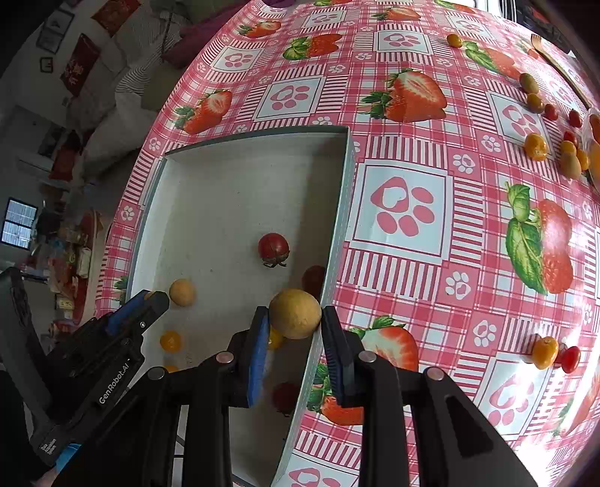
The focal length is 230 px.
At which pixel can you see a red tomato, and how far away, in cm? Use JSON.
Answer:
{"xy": [273, 247], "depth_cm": 15.6}

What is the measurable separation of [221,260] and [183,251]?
0.056 meters

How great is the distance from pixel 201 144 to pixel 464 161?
236mm

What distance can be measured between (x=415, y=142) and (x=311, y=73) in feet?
0.515

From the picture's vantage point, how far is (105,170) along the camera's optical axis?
5.236 ft

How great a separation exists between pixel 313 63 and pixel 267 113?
0.321 ft

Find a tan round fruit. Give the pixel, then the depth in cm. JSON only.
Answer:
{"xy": [294, 312], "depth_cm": 10.9}

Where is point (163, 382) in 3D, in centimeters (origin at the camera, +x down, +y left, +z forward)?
(4.3, 4.5, 6.1)

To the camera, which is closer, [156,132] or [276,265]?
[276,265]

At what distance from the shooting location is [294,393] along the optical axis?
0.143 meters

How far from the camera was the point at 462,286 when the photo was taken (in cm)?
12.1

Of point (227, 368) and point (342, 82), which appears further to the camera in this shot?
point (342, 82)

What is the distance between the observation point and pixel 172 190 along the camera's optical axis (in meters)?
0.231

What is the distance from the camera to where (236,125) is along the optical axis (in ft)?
0.765

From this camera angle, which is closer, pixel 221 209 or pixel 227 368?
pixel 227 368

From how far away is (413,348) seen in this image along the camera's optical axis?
12.8 centimetres

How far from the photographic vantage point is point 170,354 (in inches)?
7.99

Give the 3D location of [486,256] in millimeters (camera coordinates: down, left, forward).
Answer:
(0, -130, 116)

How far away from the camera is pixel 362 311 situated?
146 millimetres
